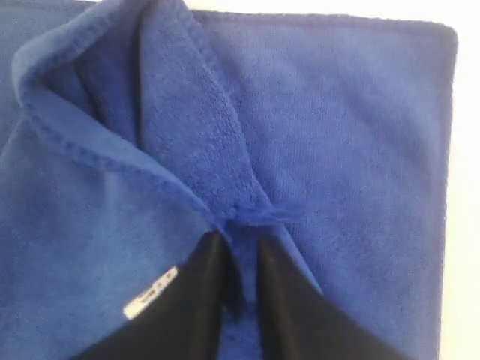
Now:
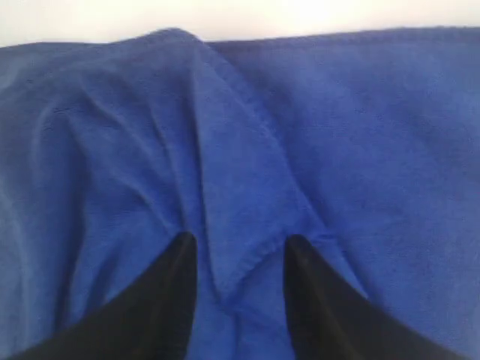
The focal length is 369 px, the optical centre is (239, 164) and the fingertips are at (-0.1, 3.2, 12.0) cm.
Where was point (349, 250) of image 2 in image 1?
[294, 226]
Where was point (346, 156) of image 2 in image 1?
[292, 132]
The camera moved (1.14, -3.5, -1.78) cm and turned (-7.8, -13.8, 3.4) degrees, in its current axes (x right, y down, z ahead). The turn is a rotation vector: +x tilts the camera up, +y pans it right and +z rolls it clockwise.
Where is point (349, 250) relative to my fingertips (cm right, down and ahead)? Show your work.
In image 1: (294, 226)
Lens distortion: small
With the camera's turn undone = (294, 226) rotated by (7.8, 13.8, -3.4) degrees = (391, 171)
Disparity in y = 171 - 250 = -79 px
Pixels from centre = 171 - 164 = 7 px
Depth = (focal length * move down - pixels from centre * move ahead) / disparity = (369 * (-3.5) - 7 * (-1.78)) / (-79) = (-1291.5 - (-12.46)) / (-79) = -1279.04 / (-79) = 16.2 cm
Right of the camera = (x - centre x) * depth / focal length = (349 - 239) * 16.2 / 369 = 4.8 cm
Down from the camera = (y - centre y) * depth / focal length = (250 - 164) * 16.2 / 369 = 3.8 cm
Offset = (right, down, depth) - fingertips = (4.8, 3.8, 16.2) - (-0.1, 3.2, 12.0) = (4.9, 0.6, 4.2) cm
Between the fingers? no
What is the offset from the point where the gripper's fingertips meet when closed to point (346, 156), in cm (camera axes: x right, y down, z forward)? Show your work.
In image 1: (292, 132)
Lens distortion: small
With the camera's turn undone = (292, 132) rotated by (7.8, 13.8, -3.4) degrees = (387, 70)
Disparity in y = 70 - 156 = -86 px
Pixels from centre = 70 - 164 = -94 px
Depth = (focal length * move down - pixels from centre * move ahead) / disparity = (369 * (-3.5) - (-94) * (-1.78)) / (-86) = (-1291.5 - 167.32) / (-86) = -1458.82 / (-86) = 17.0 cm
Right of the camera = (x - centre x) * depth / focal length = (346 - 239) * 17.0 / 369 = 4.9 cm
Down from the camera = (y - centre y) * depth / focal length = (156 - 164) * 17.0 / 369 = -0.4 cm
Offset = (right, down, depth) - fingertips = (4.9, -0.4, 17.0) - (-0.1, 3.2, 12.0) = (5.0, -3.6, 5.0) cm
Between the fingers? no
